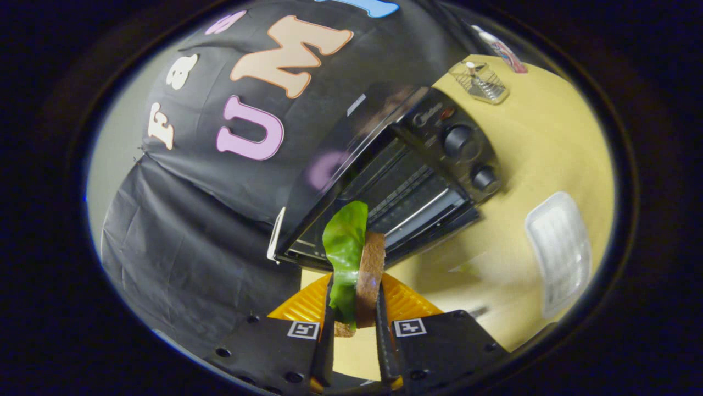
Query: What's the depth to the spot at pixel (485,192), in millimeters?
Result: 186 millimeters or so.
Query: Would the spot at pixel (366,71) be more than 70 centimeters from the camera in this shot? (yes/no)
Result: no
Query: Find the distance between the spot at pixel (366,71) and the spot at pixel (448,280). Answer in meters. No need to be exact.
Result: Around 0.66 meters.
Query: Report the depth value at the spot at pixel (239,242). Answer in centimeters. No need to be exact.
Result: Somewhere near 80 centimeters.
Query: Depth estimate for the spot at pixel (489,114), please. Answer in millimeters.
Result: I'd say 265 millimeters.
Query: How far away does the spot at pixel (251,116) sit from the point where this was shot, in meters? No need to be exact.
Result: It's 0.51 meters away.
